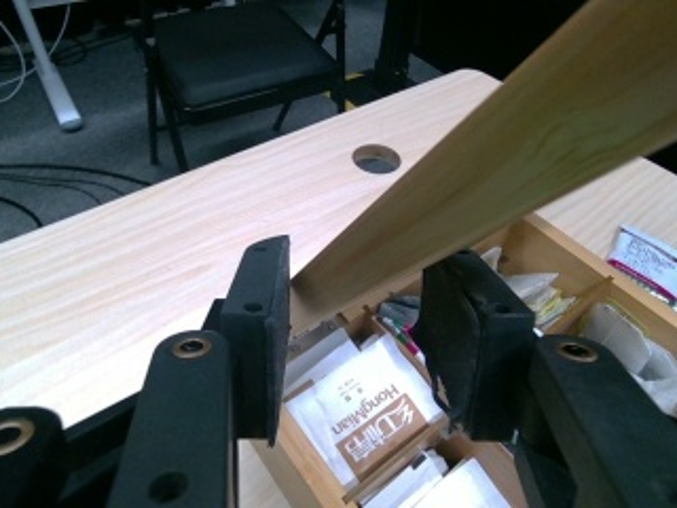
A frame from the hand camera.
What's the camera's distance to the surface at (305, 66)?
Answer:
I'd estimate 40.2 inches.
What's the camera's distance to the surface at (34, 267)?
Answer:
I'd estimate 13.6 inches.
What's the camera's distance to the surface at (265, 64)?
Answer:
I'd estimate 39.8 inches.
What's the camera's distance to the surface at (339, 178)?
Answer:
I'd estimate 17.5 inches.
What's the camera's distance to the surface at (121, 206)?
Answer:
I'd estimate 15.6 inches.
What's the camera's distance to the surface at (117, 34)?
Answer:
I'd estimate 77.3 inches.
